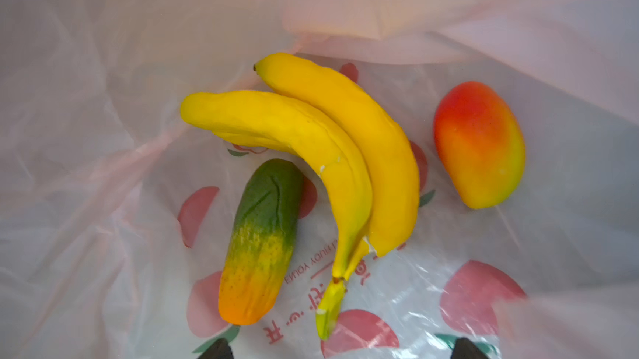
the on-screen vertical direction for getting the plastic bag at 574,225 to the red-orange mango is up
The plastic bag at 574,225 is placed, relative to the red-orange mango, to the right in this shot.
